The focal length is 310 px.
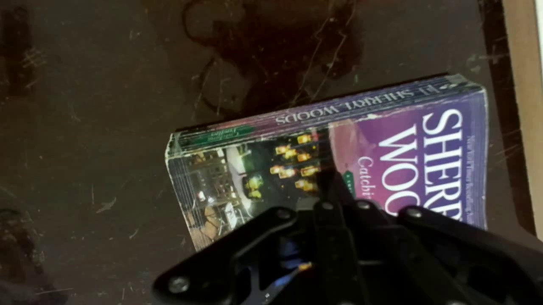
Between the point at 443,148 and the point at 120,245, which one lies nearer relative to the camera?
the point at 443,148

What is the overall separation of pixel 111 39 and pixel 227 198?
0.10 meters

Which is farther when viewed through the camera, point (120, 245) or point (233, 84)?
point (120, 245)

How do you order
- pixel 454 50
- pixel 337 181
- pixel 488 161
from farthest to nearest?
pixel 488 161
pixel 454 50
pixel 337 181

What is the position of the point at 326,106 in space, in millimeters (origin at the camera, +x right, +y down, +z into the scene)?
(29, -27, 173)

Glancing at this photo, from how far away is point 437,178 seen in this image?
0.17m

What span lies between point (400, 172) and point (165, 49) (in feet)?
0.47

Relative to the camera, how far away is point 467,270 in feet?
0.34

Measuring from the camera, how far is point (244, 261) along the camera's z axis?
0.321 ft

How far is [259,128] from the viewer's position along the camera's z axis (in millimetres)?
167

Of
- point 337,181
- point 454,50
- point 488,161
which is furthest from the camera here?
point 488,161

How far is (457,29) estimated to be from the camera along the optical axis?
17.2cm

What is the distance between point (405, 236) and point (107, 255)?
0.19 metres

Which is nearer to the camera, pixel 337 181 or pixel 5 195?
pixel 337 181

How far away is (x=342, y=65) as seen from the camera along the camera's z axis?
17.5 cm

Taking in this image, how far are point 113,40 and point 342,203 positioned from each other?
14.5cm

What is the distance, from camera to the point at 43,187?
192 millimetres

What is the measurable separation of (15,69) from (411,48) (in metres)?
0.22

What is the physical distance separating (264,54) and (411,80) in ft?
0.28

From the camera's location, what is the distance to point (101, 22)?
0.537ft

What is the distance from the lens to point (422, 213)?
0.12m

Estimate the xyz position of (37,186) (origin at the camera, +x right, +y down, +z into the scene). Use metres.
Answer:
(-0.145, 0.019, 0.192)

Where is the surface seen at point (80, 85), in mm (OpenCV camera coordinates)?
(-108, -39, 173)
